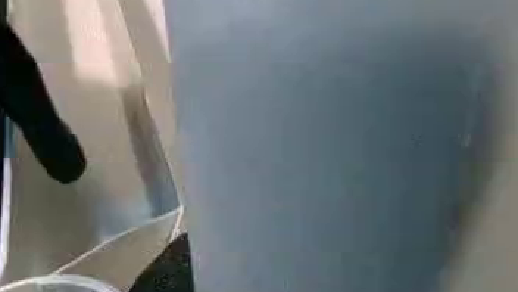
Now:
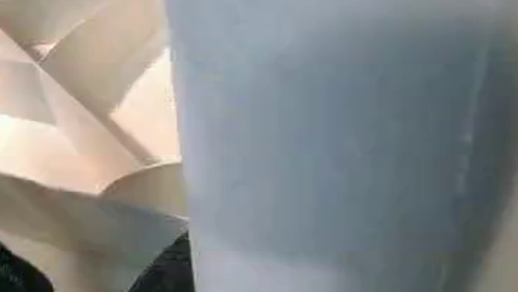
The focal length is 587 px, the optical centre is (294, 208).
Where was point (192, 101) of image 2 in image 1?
on the gripper
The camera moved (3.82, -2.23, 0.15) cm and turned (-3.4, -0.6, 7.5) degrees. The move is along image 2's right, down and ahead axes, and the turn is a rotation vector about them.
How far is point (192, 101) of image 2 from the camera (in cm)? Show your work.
In image 1: it moves with the camera, so can't triangulate
Depth ≈ 5.6 cm
